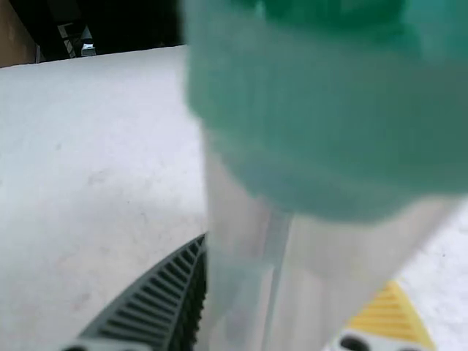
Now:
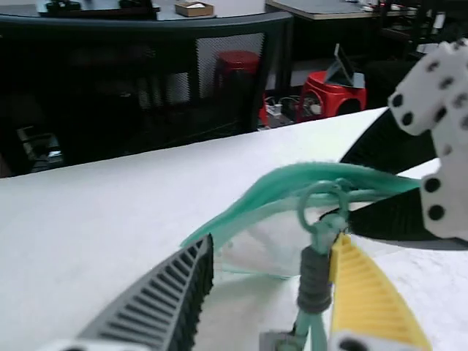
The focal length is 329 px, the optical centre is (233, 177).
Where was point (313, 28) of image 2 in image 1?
out of view
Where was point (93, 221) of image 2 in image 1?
[121, 119]
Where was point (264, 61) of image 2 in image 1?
out of view
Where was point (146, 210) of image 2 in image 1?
[183, 113]
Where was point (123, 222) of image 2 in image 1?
[155, 124]
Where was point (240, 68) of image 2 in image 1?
out of view
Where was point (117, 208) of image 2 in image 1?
[150, 106]
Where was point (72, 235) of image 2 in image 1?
[97, 132]
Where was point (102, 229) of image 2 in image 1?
[131, 130]
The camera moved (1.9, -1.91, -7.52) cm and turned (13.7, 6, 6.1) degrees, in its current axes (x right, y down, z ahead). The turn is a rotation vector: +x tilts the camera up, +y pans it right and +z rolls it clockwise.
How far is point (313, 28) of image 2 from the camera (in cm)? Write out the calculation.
Match in image 1: out of view, so can't triangulate
Depth ≈ 205.6 cm
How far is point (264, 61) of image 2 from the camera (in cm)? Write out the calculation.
Match in image 1: out of view, so can't triangulate
Depth ≈ 65.1 cm
